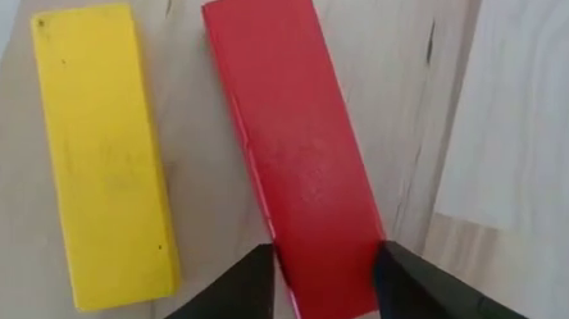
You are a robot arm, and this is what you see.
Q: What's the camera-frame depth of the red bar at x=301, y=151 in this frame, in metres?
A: Relative to the camera, the red bar at x=301, y=151 sits at a depth of 0.095 metres.
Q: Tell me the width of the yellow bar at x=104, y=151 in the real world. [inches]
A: The yellow bar at x=104, y=151 measures 0.9 inches across.
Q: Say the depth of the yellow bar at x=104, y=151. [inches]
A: Looking through the camera, the yellow bar at x=104, y=151 is about 3.5 inches away.
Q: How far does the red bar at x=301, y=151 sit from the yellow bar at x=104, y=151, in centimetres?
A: Straight-line distance, the yellow bar at x=104, y=151 to the red bar at x=301, y=151: 4.3 centimetres.
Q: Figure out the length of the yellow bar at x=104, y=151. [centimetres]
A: The longest visible dimension of the yellow bar at x=104, y=151 is 6.6 centimetres.
